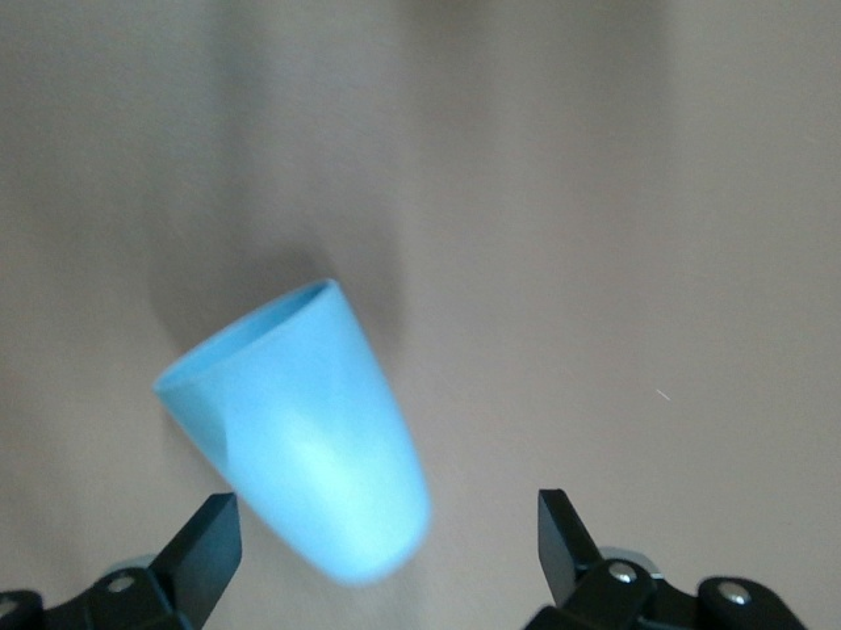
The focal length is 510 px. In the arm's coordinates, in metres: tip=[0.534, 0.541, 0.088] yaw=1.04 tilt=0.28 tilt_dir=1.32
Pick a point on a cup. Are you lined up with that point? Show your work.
Cup: at (284, 400)
Where the gripper would land: (378, 481)
Error right in the picture ≈ -0.031 m
Error up in the picture ≈ 0.034 m
Picture right, in the arm's axes = (cos(yaw), sin(yaw)) = (cos(1.04), sin(1.04)) = (0.506, 0.862)
Picture up, in the arm's axes = (-sin(yaw), cos(yaw)) = (-0.862, 0.506)
Move = error right * picture right + error up * picture up = -0.031 * (0.506, 0.862) + 0.034 * (-0.862, 0.506) = (-0.045, -0.010) m
Goal = tip + move = (0.534, 0.541) + (-0.045, -0.010) = (0.489, 0.531) m
Length of the move = sqrt((-0.045)^2 + (-0.010)^2) = 0.046 m
Lined up (within 0.02 m)? 0.046 >= 0.02, so no
